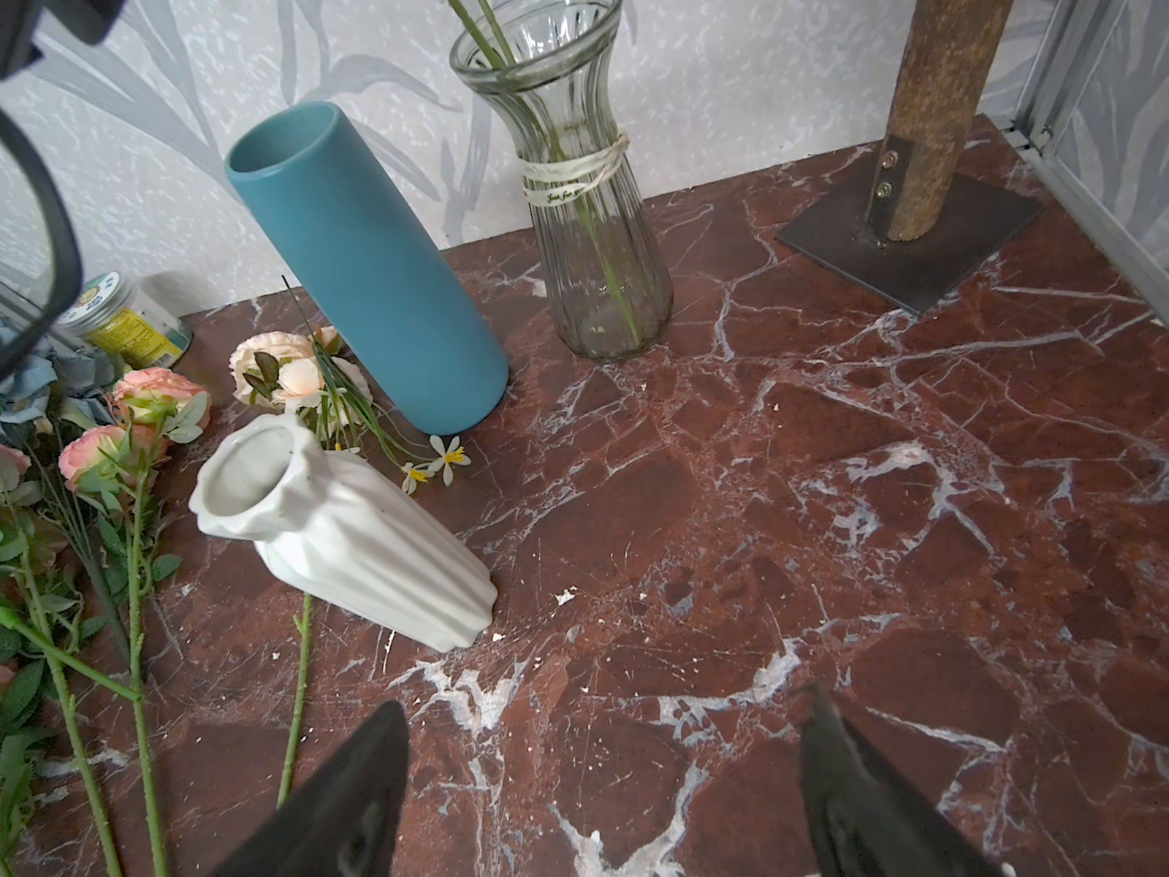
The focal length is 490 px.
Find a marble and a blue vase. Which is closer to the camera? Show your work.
Marble: pixel (969, 513), depth ≈ 29.4 cm
Blue vase: pixel (317, 190), depth ≈ 26.4 cm
Compare the depths: 26.4 < 29.4
Answer: blue vase
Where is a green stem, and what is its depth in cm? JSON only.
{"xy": [44, 644], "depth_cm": 38.6}
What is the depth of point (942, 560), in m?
0.28
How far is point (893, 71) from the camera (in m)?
0.47
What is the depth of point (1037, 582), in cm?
26.8
